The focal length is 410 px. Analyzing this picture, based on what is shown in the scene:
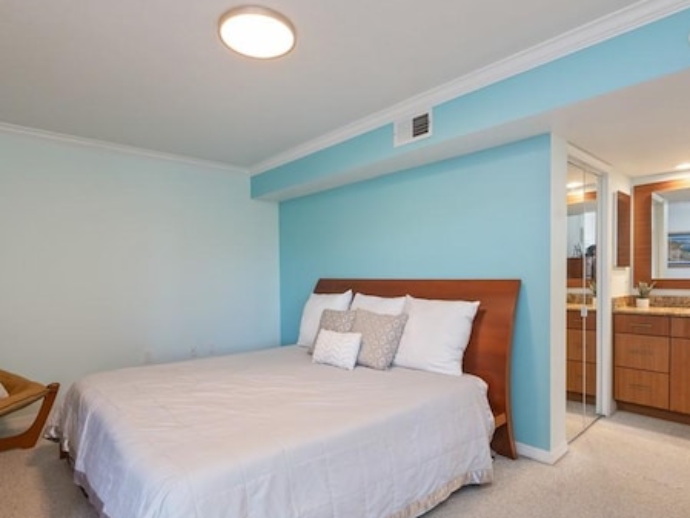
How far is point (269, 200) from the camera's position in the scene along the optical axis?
4738 millimetres

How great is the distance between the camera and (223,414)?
73.5 inches

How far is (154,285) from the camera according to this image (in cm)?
393

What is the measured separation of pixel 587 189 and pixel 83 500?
395 centimetres

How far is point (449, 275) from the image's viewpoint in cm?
313

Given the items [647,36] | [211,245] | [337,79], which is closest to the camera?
[647,36]

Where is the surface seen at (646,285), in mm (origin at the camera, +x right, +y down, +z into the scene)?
(2693, 238, 3712)

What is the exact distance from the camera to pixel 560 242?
2.68 meters

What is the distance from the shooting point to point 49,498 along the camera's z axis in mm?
2201

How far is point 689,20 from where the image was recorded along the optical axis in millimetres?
1763

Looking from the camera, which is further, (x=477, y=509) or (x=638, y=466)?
(x=638, y=466)

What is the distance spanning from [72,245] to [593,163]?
14.1 feet

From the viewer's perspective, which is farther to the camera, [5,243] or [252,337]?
[252,337]

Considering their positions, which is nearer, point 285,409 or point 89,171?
point 285,409

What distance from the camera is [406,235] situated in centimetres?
345

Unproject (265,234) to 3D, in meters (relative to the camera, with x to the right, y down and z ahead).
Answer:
(-0.92, -0.28, 4.79)

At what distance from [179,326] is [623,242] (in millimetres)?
4238

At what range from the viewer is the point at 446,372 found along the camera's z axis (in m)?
2.56

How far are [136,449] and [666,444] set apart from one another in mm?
3367

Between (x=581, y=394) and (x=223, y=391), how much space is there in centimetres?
298

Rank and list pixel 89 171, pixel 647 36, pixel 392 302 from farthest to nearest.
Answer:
pixel 89 171, pixel 392 302, pixel 647 36

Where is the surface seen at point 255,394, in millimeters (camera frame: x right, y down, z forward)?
(-474, 720, 2182)

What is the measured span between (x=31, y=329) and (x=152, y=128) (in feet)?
6.20
